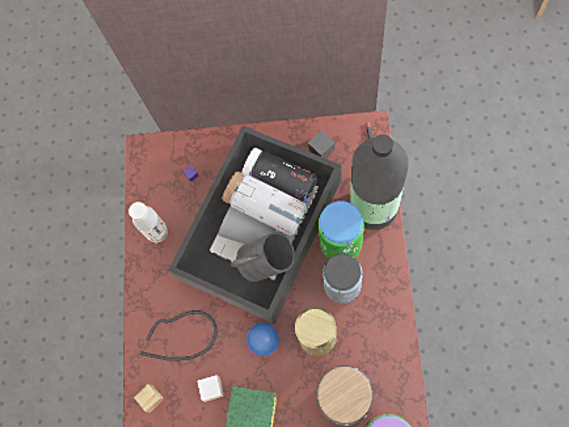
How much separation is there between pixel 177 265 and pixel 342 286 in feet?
0.97

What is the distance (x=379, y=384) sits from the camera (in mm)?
1241

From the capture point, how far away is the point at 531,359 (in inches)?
80.72

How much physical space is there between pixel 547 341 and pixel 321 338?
115.4 centimetres

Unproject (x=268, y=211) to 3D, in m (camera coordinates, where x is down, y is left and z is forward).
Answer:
(-0.004, 0.028, 1.224)

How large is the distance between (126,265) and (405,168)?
563 mm

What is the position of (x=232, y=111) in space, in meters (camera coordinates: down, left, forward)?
(-0.246, 0.126, 1.714)

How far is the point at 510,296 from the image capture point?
2105 mm

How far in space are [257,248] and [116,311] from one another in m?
1.12

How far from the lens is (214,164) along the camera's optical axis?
1383 mm

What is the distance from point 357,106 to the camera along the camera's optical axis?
5.692ft

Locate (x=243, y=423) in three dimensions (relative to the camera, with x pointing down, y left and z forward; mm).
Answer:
(349, 69, 1202)

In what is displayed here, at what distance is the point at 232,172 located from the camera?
1345 millimetres

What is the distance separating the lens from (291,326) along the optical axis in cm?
128.1

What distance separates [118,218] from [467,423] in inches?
47.51

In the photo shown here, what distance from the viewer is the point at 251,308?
4.003ft

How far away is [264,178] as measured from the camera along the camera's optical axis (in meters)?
1.28
